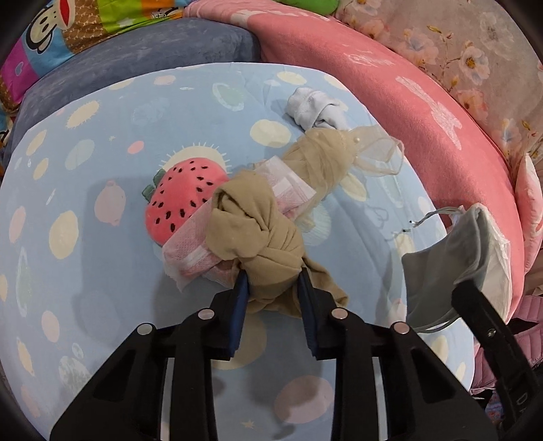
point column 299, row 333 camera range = 137 mm.
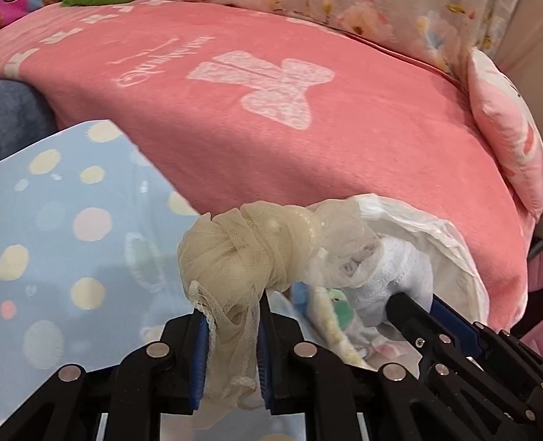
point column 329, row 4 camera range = 725 mm.
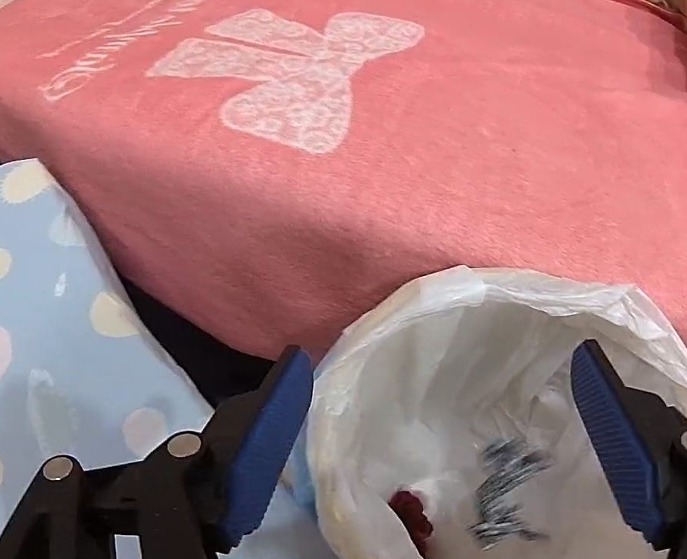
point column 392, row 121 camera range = 373 mm.
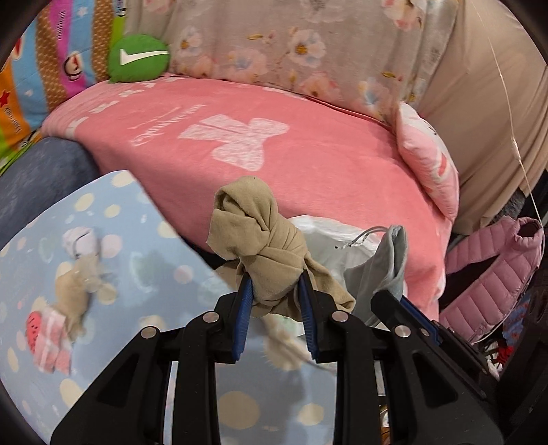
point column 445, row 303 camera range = 584 mm.
